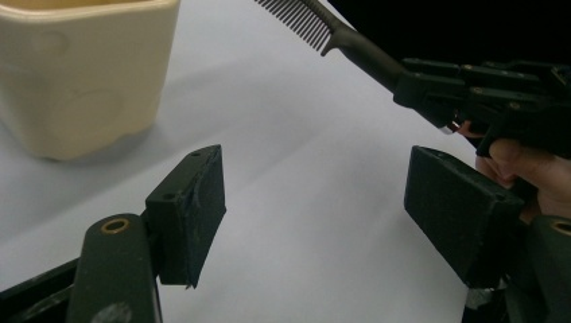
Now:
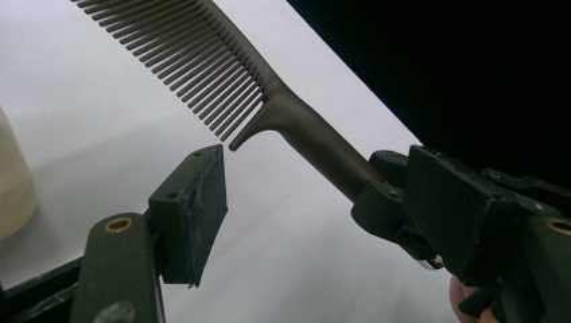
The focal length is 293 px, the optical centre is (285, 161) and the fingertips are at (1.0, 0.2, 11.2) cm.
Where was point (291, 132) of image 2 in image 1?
[350, 50]
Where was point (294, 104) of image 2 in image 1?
[350, 33]
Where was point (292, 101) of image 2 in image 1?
[349, 31]
